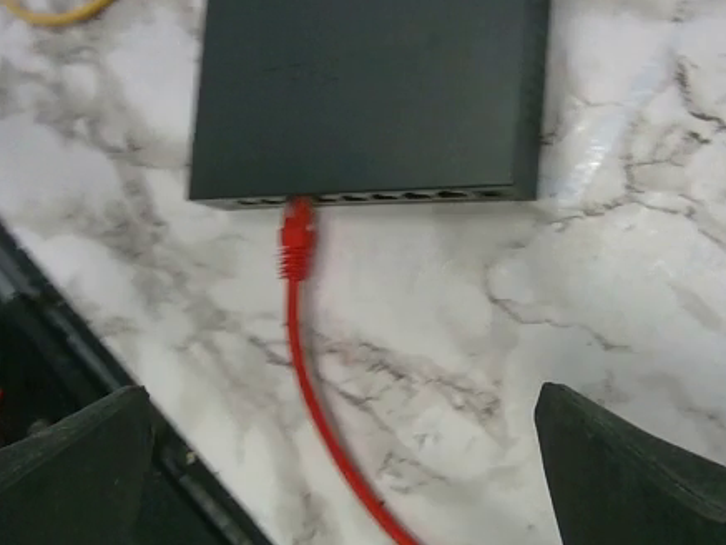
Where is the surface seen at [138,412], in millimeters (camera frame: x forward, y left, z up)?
(138, 48, -30)

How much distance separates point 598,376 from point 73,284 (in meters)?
0.306

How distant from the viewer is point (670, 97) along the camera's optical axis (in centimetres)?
21.6

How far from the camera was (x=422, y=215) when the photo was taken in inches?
10.32

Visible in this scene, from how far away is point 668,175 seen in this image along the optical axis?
213mm

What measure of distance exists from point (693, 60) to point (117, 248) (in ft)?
0.970

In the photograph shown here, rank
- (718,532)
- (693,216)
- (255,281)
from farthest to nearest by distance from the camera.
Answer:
1. (255,281)
2. (693,216)
3. (718,532)

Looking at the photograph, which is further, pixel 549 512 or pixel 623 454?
pixel 549 512

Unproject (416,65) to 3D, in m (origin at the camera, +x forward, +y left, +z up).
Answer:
(0.242, -0.019, 0.075)

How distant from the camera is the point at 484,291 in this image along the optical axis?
0.801ft

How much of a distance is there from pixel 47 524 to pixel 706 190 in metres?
0.202

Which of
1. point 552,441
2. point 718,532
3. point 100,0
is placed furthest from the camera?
point 100,0

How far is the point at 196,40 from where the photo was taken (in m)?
0.349

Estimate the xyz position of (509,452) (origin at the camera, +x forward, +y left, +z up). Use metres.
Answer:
(0.231, -0.053, -0.065)

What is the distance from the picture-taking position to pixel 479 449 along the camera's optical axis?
23.8 cm

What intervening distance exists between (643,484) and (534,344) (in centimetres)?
14.6

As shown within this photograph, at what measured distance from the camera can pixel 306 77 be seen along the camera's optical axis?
0.885 ft

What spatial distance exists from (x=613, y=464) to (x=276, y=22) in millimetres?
241

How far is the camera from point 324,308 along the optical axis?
0.284 meters

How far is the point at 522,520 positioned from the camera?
22.6cm

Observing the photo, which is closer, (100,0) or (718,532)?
(718,532)

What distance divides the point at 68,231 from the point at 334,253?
7.92 inches

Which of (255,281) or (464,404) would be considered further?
(255,281)
